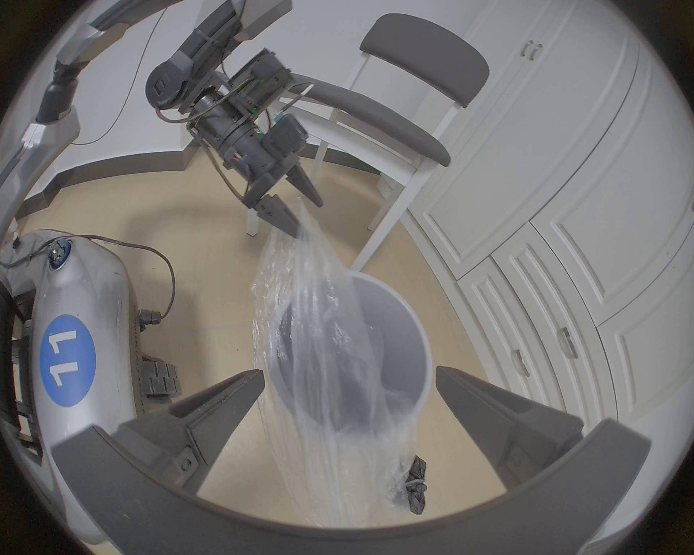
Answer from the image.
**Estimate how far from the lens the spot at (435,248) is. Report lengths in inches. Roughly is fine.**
32 in

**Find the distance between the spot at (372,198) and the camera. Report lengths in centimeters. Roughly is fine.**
102 cm

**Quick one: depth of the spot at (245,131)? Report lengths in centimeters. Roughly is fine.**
18 cm

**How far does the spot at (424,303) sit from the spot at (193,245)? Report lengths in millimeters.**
805 mm

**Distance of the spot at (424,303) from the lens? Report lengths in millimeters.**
689 mm

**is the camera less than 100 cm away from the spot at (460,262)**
yep

